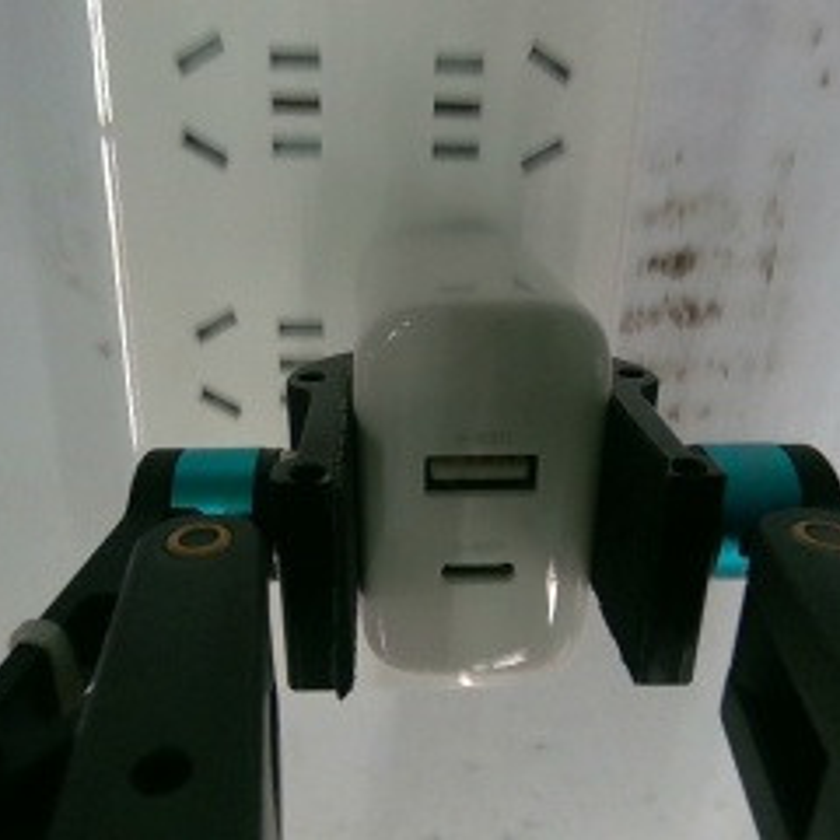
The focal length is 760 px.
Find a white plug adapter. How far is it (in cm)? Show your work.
Pixel: (481, 348)
Edges: (362, 458), (600, 458)
Size in pixels = 600 - 362 = 238 px
True size ≈ 3.0 cm
Depth = focal length * true size / size in pixels = 760 * 3.0 / 238 = 9.6 cm
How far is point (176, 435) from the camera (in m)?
0.138
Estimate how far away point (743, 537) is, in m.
0.086
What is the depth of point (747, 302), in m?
0.167
